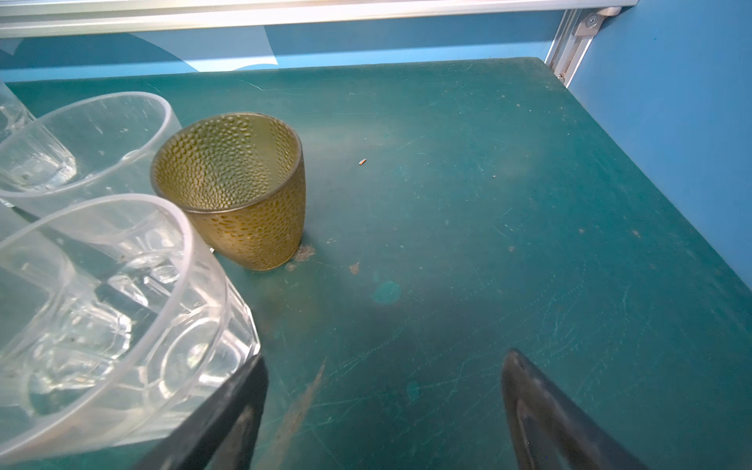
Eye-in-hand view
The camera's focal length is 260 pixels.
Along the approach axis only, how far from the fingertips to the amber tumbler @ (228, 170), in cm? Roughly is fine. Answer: 11cm.
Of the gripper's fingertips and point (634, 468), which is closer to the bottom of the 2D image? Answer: Point (634, 468) is nearer the bottom of the 2D image than the gripper's fingertips.
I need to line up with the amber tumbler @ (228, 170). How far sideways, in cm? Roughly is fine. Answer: Should be 10cm left.
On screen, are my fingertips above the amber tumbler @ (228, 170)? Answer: No.
